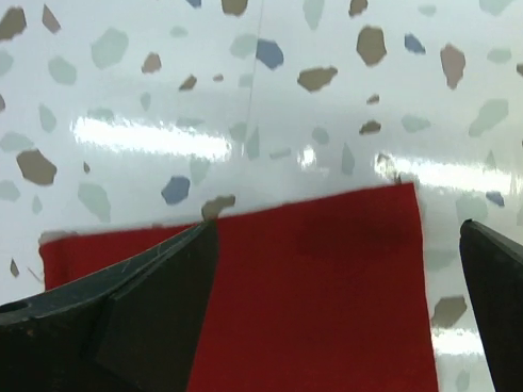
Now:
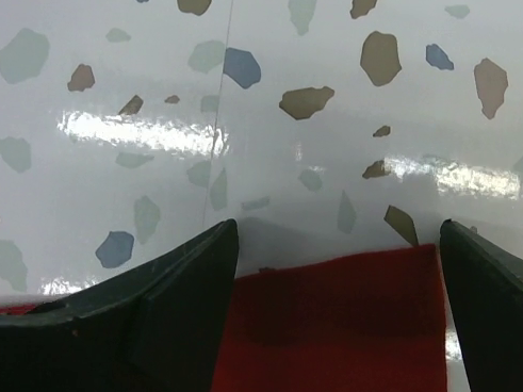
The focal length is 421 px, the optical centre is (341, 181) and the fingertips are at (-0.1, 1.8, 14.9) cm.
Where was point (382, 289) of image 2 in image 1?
[374, 216]
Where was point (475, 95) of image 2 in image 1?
[441, 71]
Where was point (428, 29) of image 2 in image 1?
[406, 23]
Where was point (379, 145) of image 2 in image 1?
[371, 109]
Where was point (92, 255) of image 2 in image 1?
[158, 194]
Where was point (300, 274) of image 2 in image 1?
[313, 206]
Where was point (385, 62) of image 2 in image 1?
[374, 48]
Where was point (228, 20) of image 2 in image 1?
[259, 19]
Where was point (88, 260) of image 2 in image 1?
[156, 198]
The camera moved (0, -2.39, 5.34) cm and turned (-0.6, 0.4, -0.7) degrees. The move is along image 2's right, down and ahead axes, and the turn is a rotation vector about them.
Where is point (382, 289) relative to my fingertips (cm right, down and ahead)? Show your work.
In image 1: (374, 216)
Lens distortion: small
With the camera's turn undone = (374, 216) rotated by (0.6, -0.4, 0.7) degrees = (371, 212)
Disparity in y = 212 − 289 = -77 px
Pixels from centre = 212 − 181 = 31 px
Depth = (focal length × move down − pixels from centre × move ahead) / disparity = (421 × (-2.39) − 31 × 5.34) / (-77) = (-1006.19 − 165.54) / (-77) = -1171.73 / (-77) = 15.2 cm
Right of the camera = (x − centre x) × depth / focal length = (382 − 341) × 15.2 / 421 = 1.5 cm
Down from the camera = (y − centre y) × depth / focal length = (289 − 181) × 15.2 / 421 = 3.9 cm
Offset = (right, down, depth) − fingertips = (1.5, 3.9, 15.2) − (-0.1, 1.8, 14.9) = (1.6, 2.1, 0.3) cm
Between the fingers? maybe
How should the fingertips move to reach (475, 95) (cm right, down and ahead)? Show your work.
In image 1: (441, 71)
Lens distortion: small
With the camera's turn undone = (441, 71) rotated by (0.6, -0.4, 0.7) degrees = (440, 68)
Disparity in x = 440 − 475 = -35 px
Pixels from centre = 440 − 341 = 99 px
Depth = (focal length × move right − pixels from centre × move ahead) / disparity = (421 × 0 − 99 × 5.34) / (-35) = (0 − 528.66) / (-35) = -528.66 / (-35) = 15.1 cm
Right of the camera = (x − centre x) × depth / focal length = (475 − 341) × 15.1 / 421 = 4.8 cm
Down from the camera = (y − centre y) × depth / focal length = (95 − 181) × 15.1 / 421 = -3.1 cm
Offset = (right, down, depth) − fingertips = (4.8, -3.1, 15.1) − (-0.1, 1.8, 14.9) = (4.9, -4.9, 0.2) cm
Between the fingers? no
